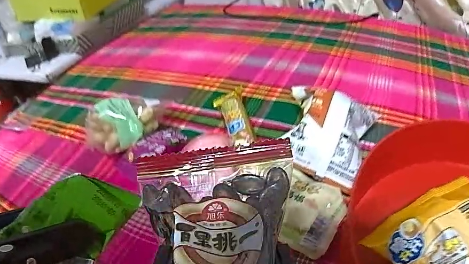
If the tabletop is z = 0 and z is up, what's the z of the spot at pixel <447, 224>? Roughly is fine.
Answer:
The spot at pixel <447, 224> is 6 centimetres above the tabletop.
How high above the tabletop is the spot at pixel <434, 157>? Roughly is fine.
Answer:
Measured up from the tabletop, the spot at pixel <434, 157> is at 2 centimetres.
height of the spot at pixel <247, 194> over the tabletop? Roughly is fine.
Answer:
Measured up from the tabletop, the spot at pixel <247, 194> is at 12 centimetres.
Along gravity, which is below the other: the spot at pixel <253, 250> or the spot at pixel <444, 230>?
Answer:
The one that's lower is the spot at pixel <444, 230>.
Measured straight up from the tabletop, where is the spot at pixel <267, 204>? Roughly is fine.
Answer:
Measured up from the tabletop, the spot at pixel <267, 204> is at 11 centimetres.
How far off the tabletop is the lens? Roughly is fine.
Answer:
The lens's height over the tabletop is 21 centimetres.
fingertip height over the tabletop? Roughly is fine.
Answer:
To bring its tips level with the tabletop, the hand must descend 9 centimetres.
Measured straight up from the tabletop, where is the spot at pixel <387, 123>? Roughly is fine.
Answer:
The spot at pixel <387, 123> is 0 centimetres above the tabletop.
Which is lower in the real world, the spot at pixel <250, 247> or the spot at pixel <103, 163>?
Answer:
The one that's lower is the spot at pixel <103, 163>.
